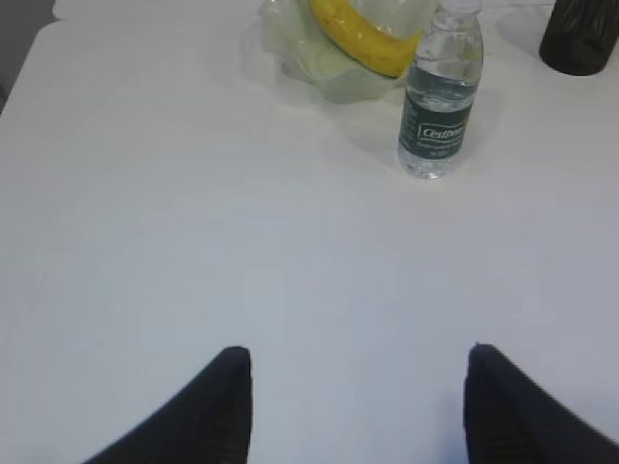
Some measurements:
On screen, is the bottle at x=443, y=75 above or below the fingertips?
above

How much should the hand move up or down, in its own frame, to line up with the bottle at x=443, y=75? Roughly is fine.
0.04 metres up

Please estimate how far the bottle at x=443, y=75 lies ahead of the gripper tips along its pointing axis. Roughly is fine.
around 0.34 metres

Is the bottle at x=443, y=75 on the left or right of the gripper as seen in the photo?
right

